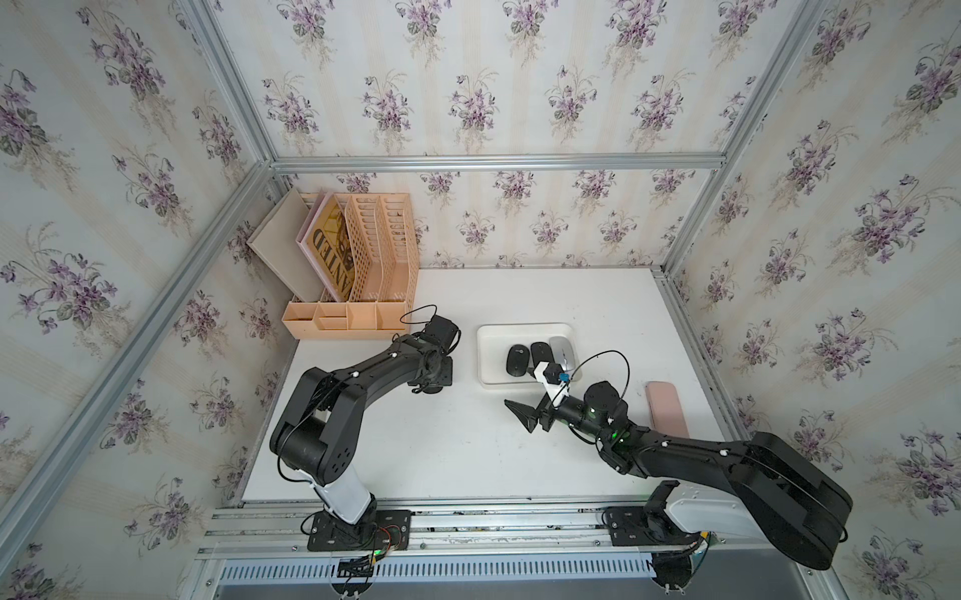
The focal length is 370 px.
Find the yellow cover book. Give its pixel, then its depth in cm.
(327, 241), 96.6 cm
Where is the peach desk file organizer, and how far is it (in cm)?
(347, 264), 106.6 cm
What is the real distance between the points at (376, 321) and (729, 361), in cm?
97.3
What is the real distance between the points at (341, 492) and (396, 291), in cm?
69.6
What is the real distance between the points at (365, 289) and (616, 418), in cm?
84.6
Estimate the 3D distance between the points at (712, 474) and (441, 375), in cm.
53.5
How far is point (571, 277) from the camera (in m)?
1.249
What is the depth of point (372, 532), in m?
0.682
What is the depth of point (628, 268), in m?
1.260
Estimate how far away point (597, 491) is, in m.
0.795
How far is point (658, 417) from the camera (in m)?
0.881
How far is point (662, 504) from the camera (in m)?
0.646
